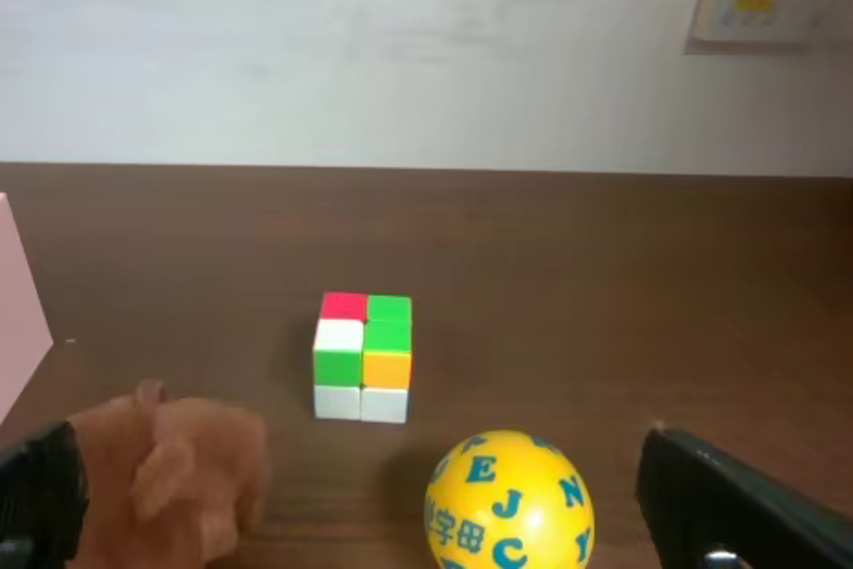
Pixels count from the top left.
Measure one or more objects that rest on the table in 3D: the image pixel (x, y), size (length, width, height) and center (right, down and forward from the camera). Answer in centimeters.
- colorful puzzle cube: [362, 344], [4.8, 4.2, 5.1], [-3.3, 4.2, 32.5] cm

